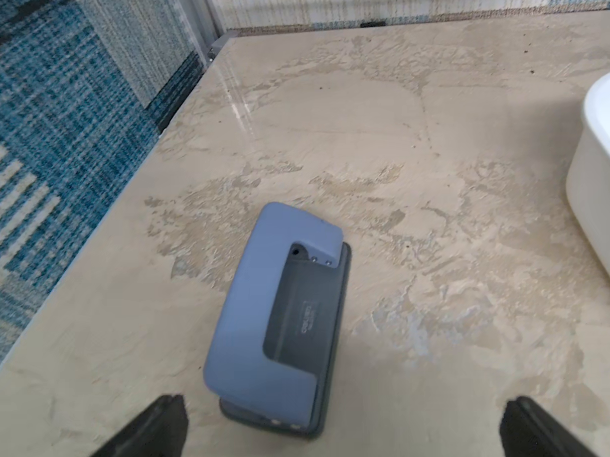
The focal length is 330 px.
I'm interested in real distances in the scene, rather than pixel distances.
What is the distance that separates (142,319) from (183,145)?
0.164 m

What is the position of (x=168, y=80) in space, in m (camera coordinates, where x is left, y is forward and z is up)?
(0.169, 0.447, 0.176)

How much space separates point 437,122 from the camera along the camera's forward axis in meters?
0.274

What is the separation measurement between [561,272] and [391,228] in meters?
0.104

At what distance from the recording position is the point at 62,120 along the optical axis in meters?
0.331

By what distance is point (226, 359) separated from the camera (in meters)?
0.148

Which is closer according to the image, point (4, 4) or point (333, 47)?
point (4, 4)

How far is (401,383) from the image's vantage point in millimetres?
170

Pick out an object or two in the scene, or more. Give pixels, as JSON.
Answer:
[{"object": "blue-grey hole punch", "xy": [282, 315]}]

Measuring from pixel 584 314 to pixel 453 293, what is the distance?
0.222 ft

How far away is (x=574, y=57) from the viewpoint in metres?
0.280

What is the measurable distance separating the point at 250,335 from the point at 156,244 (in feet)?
0.481

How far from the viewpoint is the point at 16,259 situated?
30.6 cm

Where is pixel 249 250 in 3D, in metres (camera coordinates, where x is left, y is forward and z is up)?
(0.027, 0.174, -0.010)

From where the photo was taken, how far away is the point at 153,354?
21.6 centimetres

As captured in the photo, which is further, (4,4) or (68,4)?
(68,4)

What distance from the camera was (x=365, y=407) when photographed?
16.8 cm

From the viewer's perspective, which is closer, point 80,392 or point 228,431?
point 228,431
